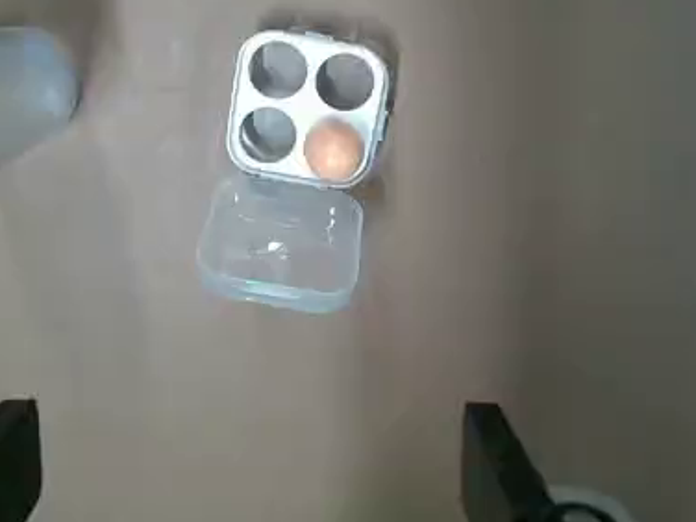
Prompt: how far to the egg carton @ (297, 78) from gripper tips in each direction
Report lengths in millimetres.
Response: right by 4 mm, up by 77 mm and forward by 368 mm

Prompt: Calculate the tool-frame translation, excluding approach, that aligns the gripper with the brown egg. Report lengths in millimetres.
Response: right by 30 mm and up by 31 mm

Prompt: What's the along-axis gap between the gripper tips and the brown egg? Report lengths in millimetres.
Response: approx. 336 mm

